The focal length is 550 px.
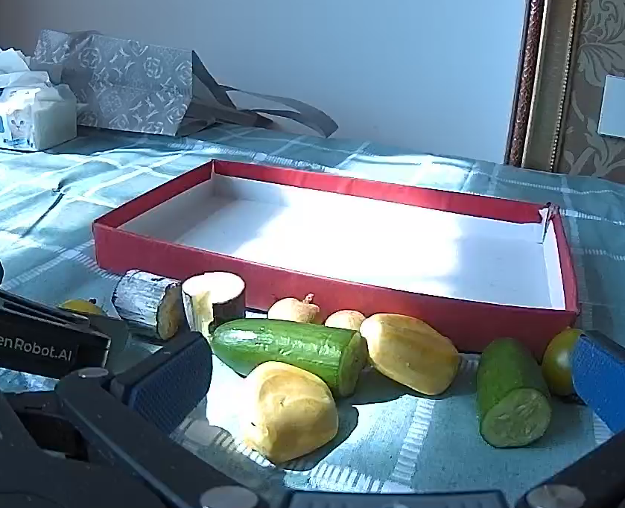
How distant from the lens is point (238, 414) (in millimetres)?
255

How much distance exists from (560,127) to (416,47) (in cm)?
26.3

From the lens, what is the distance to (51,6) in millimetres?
1072

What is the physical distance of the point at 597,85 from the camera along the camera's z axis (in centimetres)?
70.2

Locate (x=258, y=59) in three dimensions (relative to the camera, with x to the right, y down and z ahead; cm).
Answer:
(-10.1, -34.0, 94.3)

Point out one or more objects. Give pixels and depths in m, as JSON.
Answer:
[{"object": "tissue pack", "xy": [19, 114], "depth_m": 0.618}, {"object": "grey patterned bag", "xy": [131, 84], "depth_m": 0.711}, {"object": "empty red tray", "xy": [325, 296], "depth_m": 0.317}]

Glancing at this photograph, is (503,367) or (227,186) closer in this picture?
(503,367)

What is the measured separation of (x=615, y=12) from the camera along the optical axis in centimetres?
65.5

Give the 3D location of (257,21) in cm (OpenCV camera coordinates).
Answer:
(-10.6, -40.6, 92.0)

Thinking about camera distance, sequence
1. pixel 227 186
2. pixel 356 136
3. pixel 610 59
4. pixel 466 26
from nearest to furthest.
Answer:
pixel 227 186
pixel 610 59
pixel 466 26
pixel 356 136

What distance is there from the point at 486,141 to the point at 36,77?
2.165ft

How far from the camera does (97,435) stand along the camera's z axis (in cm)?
7.4

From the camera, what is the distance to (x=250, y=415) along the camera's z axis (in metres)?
0.230

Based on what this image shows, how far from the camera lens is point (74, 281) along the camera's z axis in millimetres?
358

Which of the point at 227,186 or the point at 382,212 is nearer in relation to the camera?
the point at 382,212

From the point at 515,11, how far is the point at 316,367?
2.308 ft

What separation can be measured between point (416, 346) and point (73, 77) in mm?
668

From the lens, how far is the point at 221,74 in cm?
97.8
